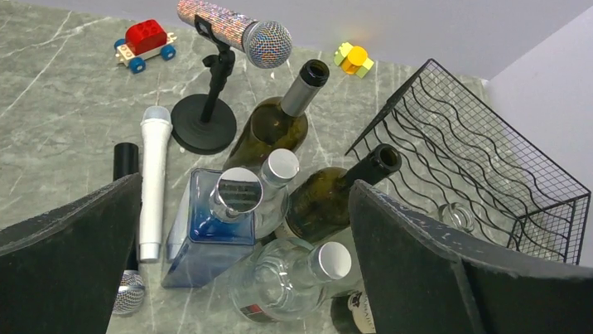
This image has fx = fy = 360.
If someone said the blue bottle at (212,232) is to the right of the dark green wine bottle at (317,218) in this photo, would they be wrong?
Yes
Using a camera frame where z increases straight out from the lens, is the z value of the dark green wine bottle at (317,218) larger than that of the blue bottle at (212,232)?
Yes
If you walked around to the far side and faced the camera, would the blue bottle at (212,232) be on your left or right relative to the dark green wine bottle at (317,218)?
Right
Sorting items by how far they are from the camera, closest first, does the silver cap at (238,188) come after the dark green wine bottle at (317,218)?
No
